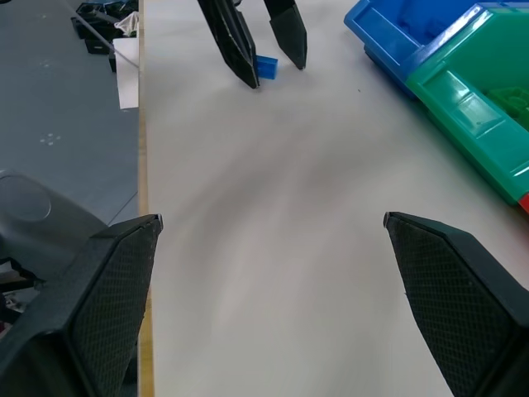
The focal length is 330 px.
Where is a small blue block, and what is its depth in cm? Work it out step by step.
Pixel: (267, 65)
Opposite edges: (264, 78), (267, 57)
Span in the image = sqrt((267 - 264)^2 + (78 - 57)^2) = 21 px
Real span: about 1.7 cm
Depth = focal length * real span / span in the image = 330 * 1.7 / 21 = 26.7 cm
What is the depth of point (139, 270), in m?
0.083
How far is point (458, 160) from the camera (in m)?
0.229
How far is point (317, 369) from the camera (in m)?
0.131
